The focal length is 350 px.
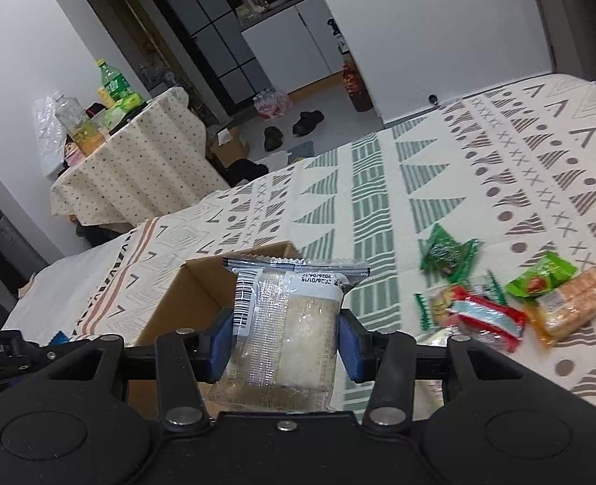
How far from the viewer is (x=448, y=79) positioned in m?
1.324

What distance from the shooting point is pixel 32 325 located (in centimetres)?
83.0

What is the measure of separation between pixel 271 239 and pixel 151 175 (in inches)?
23.23

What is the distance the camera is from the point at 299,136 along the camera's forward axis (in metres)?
2.050

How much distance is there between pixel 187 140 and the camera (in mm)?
1004

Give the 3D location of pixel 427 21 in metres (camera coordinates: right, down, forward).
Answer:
(0.552, -0.914, 1.160)

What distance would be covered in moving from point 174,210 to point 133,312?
1.566 feet

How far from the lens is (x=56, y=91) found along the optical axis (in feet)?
4.859

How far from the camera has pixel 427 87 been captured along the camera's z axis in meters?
1.372

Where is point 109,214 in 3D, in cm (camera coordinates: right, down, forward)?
(-59.3, -8.5, 97.8)

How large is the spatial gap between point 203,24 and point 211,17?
4.43 inches

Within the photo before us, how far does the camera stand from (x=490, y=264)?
306 millimetres

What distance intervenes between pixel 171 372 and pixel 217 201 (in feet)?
2.331

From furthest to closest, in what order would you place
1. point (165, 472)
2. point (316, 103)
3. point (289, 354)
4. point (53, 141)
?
point (316, 103)
point (53, 141)
point (289, 354)
point (165, 472)

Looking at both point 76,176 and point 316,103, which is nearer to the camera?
point 76,176

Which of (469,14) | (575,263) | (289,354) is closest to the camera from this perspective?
(289,354)

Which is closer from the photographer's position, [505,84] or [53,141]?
[505,84]

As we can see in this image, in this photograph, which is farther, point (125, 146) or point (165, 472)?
point (125, 146)

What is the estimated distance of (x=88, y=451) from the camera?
41mm

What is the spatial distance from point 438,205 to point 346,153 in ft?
0.871

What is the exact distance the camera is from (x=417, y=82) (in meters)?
1.366

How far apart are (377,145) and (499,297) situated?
0.392m

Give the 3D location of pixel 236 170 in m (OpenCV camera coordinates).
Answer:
(-0.319, -0.373, 1.752)
